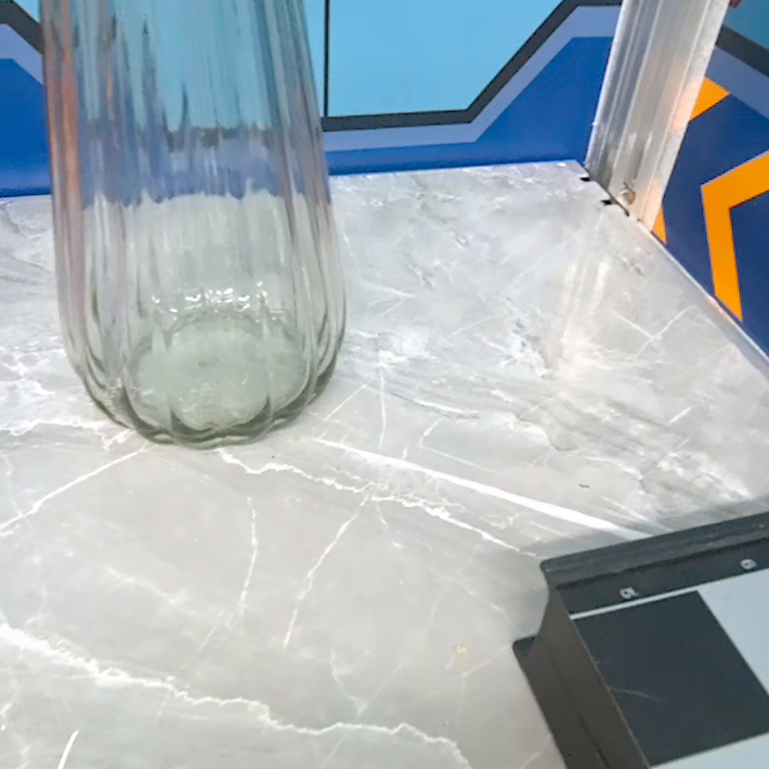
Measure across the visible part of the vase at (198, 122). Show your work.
True size ~ 7.9 cm
Edge pixels: (49, 133), (317, 115)
Apparent size = sqrt((317 - 49)**2 + (133 - 115)**2) = 269 px
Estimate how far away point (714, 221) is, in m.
0.427
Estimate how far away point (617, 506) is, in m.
0.255
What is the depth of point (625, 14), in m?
0.433
